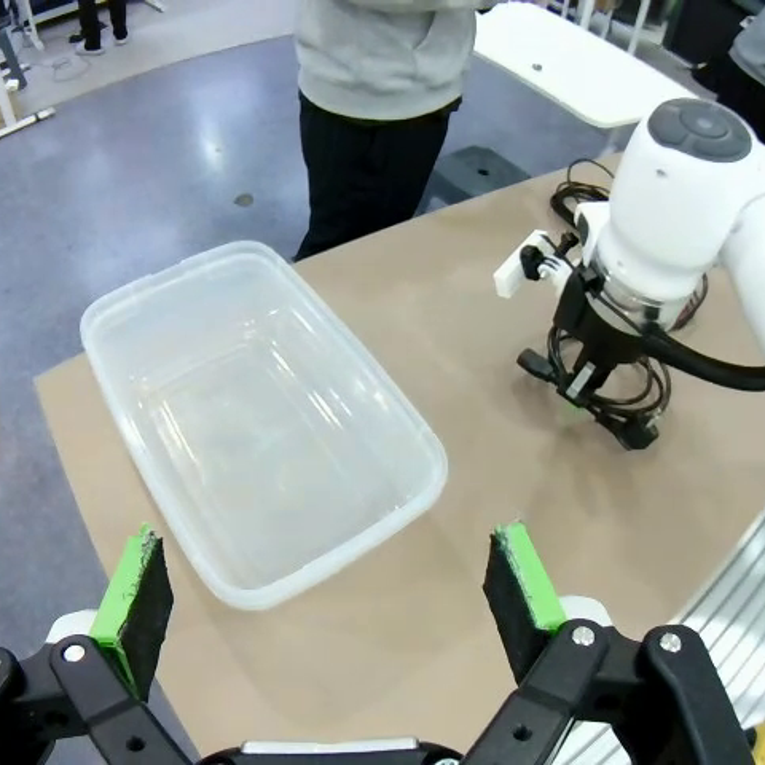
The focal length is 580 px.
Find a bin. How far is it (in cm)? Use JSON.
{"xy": [258, 421], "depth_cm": 58.3}
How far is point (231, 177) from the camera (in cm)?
225.6
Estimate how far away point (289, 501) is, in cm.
53.9
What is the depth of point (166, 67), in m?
2.90
